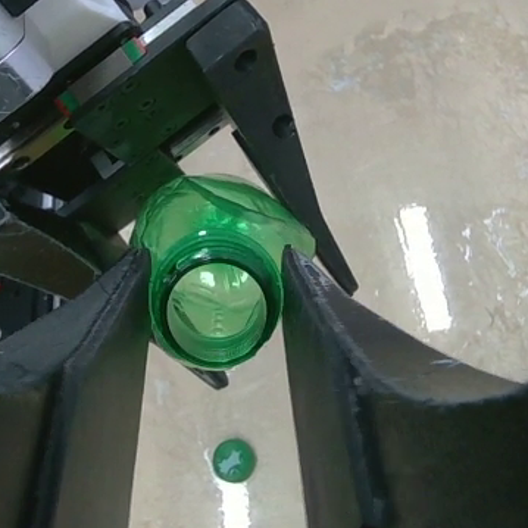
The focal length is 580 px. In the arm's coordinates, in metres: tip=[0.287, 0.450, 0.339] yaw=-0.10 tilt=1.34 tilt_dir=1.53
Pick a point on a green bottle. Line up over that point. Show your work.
Green bottle: pixel (215, 234)
Going straight down, the gripper lands at: (216, 260)
Error right in the picture ≈ 0.001 m
Error up in the picture ≈ 0.005 m
Picture right, in the arm's axes = (cos(yaw), sin(yaw)) = (cos(-0.10), sin(-0.10)) = (0.995, -0.100)
Picture up, in the arm's axes = (-sin(yaw), cos(yaw)) = (0.100, 0.995)
Move = error right × picture right + error up × picture up = 0.001 × (0.995, -0.100) + 0.005 × (0.100, 0.995) = (0.001, 0.005) m
Goal = tip + move = (0.287, 0.450) + (0.001, 0.005) = (0.288, 0.455) m
Length of the move = √(0.001² + 0.005²) = 0.005 m
Lined up before the move (within 0.02 m)? 0.005 < 0.02, so yes
